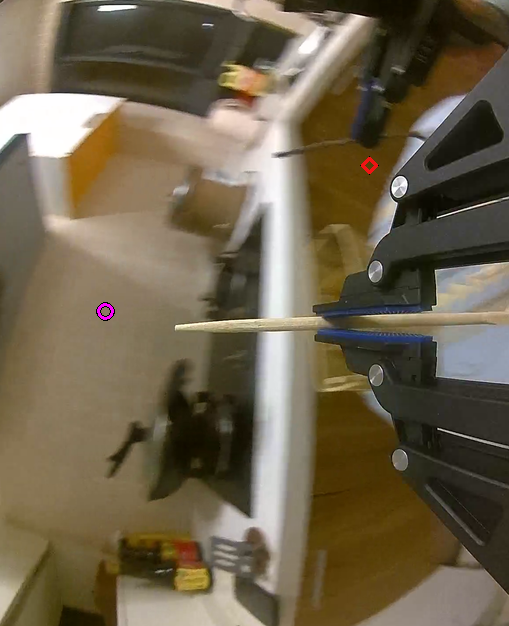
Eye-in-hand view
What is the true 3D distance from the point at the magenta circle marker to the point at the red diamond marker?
About 115.7cm.
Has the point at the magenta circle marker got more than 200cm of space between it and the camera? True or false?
False.
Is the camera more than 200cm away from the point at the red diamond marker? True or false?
False.
